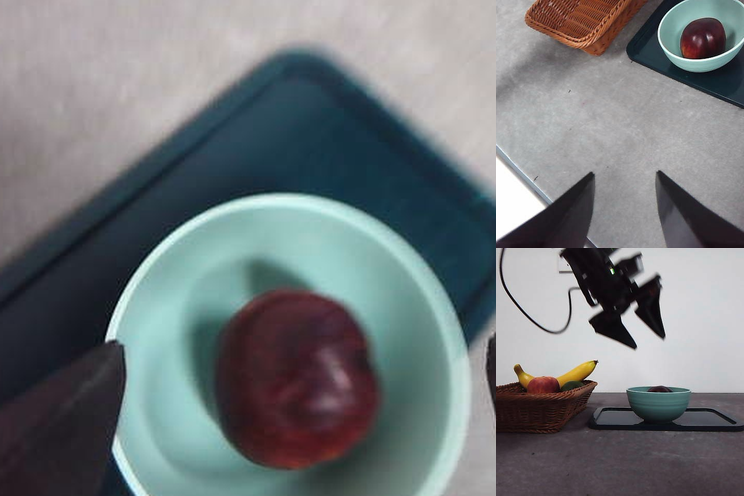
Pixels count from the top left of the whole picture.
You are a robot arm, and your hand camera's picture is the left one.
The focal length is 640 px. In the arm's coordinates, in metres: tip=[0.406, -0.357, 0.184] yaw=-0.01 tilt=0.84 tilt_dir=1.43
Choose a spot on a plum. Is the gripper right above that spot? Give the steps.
Plum: at (294, 378)
Going straight down, the gripper lands at: (271, 428)
Error right in the image ≈ 0.007 m
Error up in the image ≈ 0.015 m
Image right, in the arm's axes = (cos(yaw), sin(yaw)) = (cos(-0.01), sin(-0.01)) = (1.000, -0.010)
Image up, in the arm's axes = (-sin(yaw), cos(yaw)) = (0.010, 1.000)
Move = error right × image right + error up × image up = 0.007 × (1.000, -0.010) + 0.015 × (0.010, 1.000) = (0.007, 0.015) m
Target = tip + move = (0.406, -0.357) + (0.007, 0.015) = (0.413, -0.342) m
Length of the move = √(0.007² + 0.015²) = 0.017 m
Lined up (within 0.02 m)? 0.017 < 0.02, so yes
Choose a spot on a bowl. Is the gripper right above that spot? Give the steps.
Bowl: at (162, 286)
Going straight down, the gripper lands at: (271, 428)
Error right in the image ≈ -0.041 m
Error up in the image ≈ 0.051 m
Image right, in the arm's axes = (cos(yaw), sin(yaw)) = (cos(-0.01), sin(-0.01)) = (1.000, -0.010)
Image up, in the arm's axes = (-sin(yaw), cos(yaw)) = (0.010, 1.000)
Move = error right × image right + error up × image up = -0.041 × (1.000, -0.010) + 0.051 × (0.010, 1.000) = (-0.040, 0.051) m
Target = tip + move = (0.406, -0.357) + (-0.040, 0.051) = (0.366, -0.306) m
Length of the move = √((-0.040)² + 0.051²) = 0.065 m
Lined up (within 0.02 m)? 0.065 ≥ 0.02, so no
